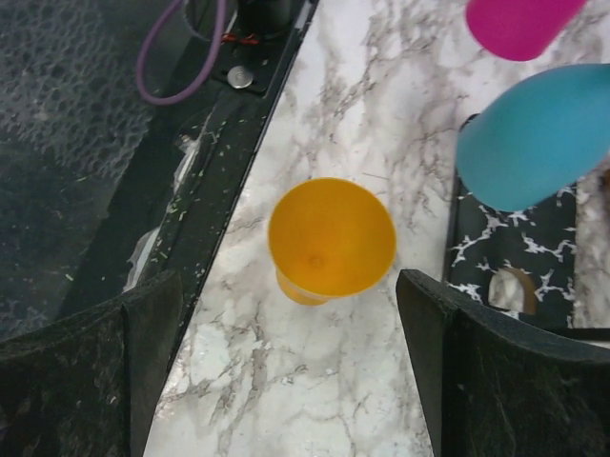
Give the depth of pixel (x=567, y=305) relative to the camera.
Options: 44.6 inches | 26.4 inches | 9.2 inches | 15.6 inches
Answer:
15.6 inches
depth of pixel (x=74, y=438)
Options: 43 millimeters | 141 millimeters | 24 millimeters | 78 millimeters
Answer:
78 millimeters
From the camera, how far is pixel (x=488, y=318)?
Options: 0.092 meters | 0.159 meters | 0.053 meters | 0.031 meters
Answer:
0.092 meters
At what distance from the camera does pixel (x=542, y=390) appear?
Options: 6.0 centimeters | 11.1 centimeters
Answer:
6.0 centimeters
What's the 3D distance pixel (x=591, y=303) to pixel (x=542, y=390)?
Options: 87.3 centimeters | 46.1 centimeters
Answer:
46.1 centimeters
